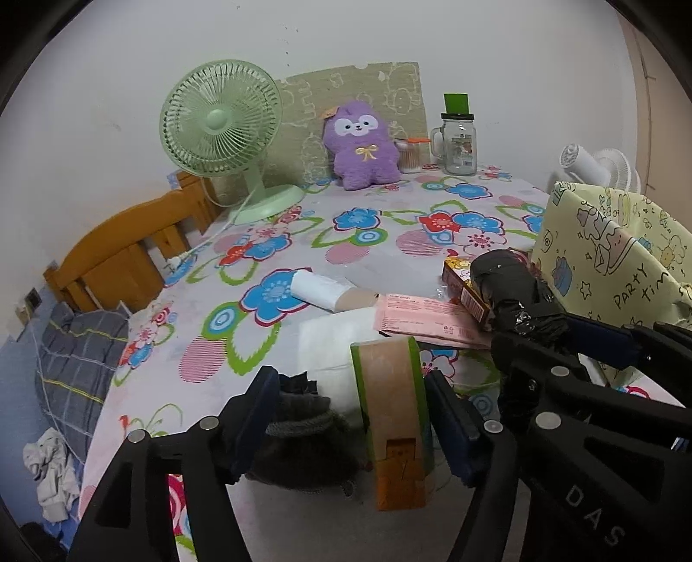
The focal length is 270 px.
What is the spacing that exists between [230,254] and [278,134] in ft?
1.170

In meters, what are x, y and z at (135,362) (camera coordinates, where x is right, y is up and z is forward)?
(-0.251, -0.071, 0.233)

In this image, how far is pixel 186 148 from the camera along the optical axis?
33.1cm

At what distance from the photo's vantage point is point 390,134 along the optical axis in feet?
1.815

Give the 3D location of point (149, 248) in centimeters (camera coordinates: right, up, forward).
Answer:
(-61.3, 16.5, 63.8)

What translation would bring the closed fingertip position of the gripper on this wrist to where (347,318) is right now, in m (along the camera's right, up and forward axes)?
(-0.001, 0.023, 0.061)

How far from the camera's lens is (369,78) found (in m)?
0.457

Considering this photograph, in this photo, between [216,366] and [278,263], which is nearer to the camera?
[216,366]

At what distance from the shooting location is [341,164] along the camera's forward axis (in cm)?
48.3

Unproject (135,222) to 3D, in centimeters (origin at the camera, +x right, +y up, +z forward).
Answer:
(-60.9, 22.8, 55.3)

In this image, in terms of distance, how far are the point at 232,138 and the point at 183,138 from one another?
9.1 centimetres

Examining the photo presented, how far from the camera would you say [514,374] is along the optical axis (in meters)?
0.089

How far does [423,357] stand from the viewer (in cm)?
18.6

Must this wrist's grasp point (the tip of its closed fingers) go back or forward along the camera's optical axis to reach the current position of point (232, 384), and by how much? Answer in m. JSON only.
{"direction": "forward", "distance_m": 0.066}

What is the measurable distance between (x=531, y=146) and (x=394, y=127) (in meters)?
0.442

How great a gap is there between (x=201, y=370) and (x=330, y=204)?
1.169 feet

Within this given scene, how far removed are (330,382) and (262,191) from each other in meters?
0.470

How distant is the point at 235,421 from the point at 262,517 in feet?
0.329

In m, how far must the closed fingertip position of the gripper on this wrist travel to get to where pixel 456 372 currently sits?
0.086

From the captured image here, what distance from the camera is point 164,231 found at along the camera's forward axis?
1.954 feet

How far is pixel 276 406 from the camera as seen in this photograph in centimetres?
10.7

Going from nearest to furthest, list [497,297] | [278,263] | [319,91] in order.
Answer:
1. [497,297]
2. [278,263]
3. [319,91]

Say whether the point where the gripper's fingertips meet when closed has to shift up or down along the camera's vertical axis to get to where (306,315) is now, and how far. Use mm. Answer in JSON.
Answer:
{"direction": "up", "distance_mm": 23}

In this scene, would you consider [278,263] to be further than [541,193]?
No

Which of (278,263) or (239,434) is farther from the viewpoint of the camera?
(278,263)

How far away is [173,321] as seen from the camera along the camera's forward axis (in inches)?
10.90

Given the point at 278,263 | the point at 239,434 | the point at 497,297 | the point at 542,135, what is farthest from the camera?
the point at 542,135
